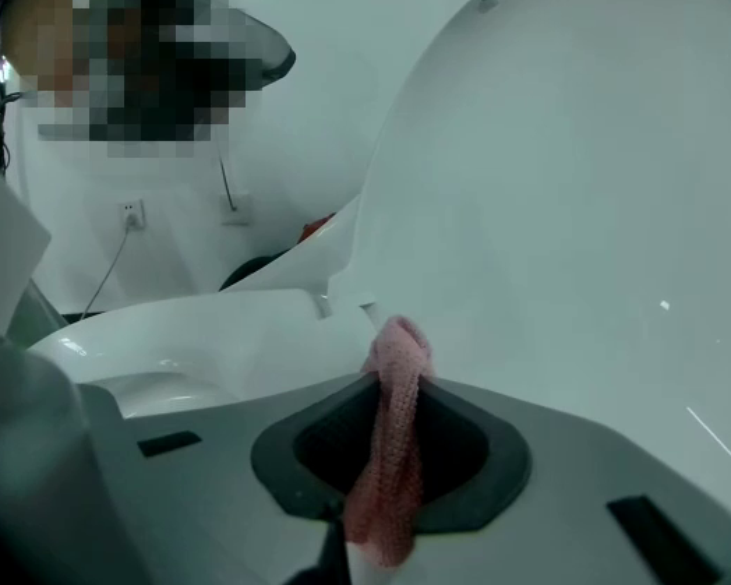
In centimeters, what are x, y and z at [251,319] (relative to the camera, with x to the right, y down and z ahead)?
(-9.8, 2.4, 17.6)

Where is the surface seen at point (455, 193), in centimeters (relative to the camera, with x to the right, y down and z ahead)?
(5.5, -6.1, 11.3)

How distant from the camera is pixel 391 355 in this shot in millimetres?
108

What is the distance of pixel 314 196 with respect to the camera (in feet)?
2.121

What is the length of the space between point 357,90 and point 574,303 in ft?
2.555

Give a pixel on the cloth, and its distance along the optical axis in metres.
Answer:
(391, 443), 0.092 metres

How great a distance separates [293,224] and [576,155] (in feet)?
2.362

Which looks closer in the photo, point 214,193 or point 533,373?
point 533,373

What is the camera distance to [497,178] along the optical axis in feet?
0.297

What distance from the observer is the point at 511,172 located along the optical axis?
84 mm

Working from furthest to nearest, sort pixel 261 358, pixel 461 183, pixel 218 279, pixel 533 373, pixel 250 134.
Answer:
pixel 218 279
pixel 250 134
pixel 261 358
pixel 461 183
pixel 533 373

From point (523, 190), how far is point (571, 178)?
2.4 centimetres

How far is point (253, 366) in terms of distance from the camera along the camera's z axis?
14.1 centimetres

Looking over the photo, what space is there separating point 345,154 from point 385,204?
22.91 inches

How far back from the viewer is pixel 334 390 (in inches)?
3.48

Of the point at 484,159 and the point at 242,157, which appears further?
the point at 242,157

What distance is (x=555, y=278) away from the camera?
0.070 meters

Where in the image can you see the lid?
(617, 194)

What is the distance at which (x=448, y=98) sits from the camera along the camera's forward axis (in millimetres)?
108
